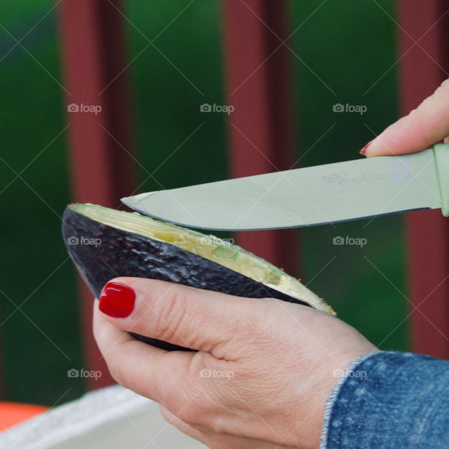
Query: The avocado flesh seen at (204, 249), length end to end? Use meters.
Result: Somewhere around 0.111 m.
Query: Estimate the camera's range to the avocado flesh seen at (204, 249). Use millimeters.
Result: It's about 534 mm away.
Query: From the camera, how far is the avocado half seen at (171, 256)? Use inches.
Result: 20.0 in or so.
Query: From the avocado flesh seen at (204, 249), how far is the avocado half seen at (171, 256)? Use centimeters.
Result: I'd say 2.9 cm.
